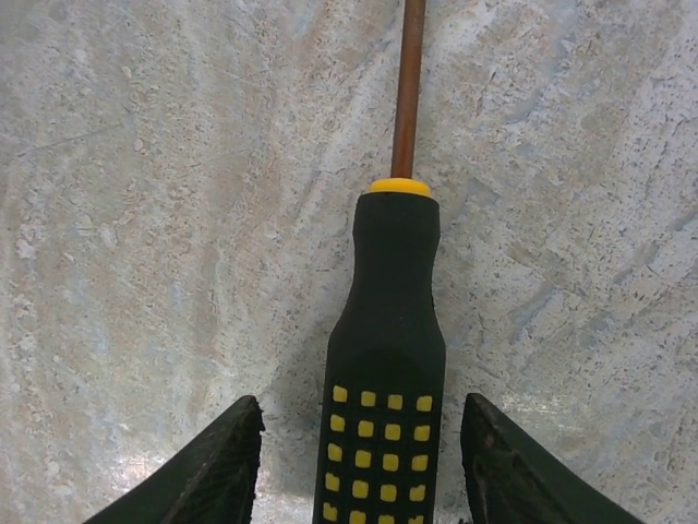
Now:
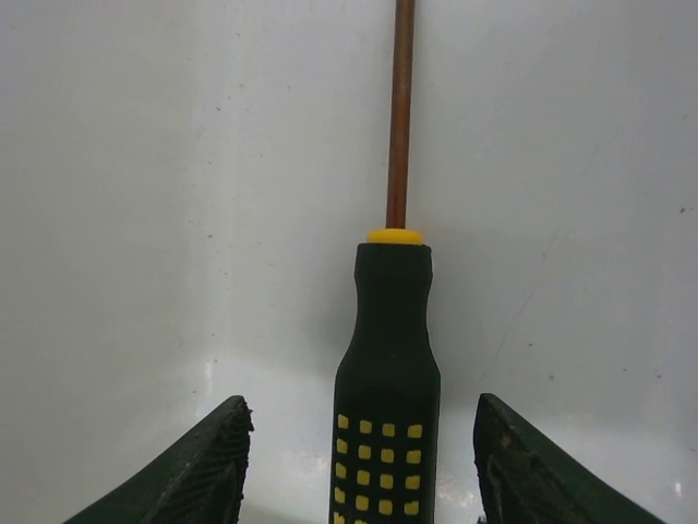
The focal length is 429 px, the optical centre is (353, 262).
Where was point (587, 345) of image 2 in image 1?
out of view
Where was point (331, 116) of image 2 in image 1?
out of view
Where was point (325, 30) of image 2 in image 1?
out of view
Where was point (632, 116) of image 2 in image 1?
out of view
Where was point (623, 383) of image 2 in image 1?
out of view
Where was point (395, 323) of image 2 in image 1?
moved
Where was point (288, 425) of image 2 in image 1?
out of view
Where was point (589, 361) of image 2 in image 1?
out of view
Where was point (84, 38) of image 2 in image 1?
out of view
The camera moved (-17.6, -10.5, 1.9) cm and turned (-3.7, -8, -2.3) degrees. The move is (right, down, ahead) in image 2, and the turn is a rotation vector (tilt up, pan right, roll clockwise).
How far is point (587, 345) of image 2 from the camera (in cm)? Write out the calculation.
Same point in image 1: out of view, so can't triangulate
Depth by eye ~ 10.8 cm
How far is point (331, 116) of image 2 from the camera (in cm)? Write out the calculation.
Same point in image 1: out of view, so can't triangulate
Depth by eye ~ 12.0 cm
